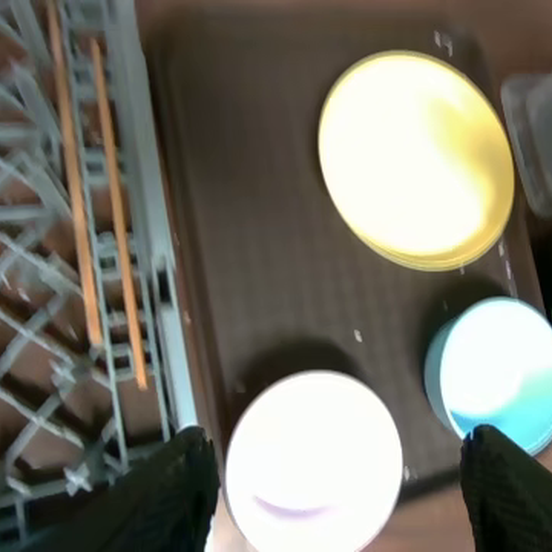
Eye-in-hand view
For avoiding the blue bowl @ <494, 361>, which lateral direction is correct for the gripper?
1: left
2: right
1: left

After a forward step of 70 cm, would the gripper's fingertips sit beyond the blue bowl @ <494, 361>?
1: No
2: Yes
2: Yes

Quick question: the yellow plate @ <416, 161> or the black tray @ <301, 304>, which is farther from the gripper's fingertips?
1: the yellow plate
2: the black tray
1: the yellow plate

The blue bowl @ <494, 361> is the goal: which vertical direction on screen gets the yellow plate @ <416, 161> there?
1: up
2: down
2: down

